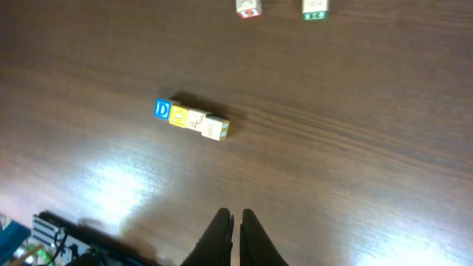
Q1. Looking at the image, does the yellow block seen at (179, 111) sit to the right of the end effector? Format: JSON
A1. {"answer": false}

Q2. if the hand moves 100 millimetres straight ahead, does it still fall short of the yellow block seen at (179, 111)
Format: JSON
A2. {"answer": true}

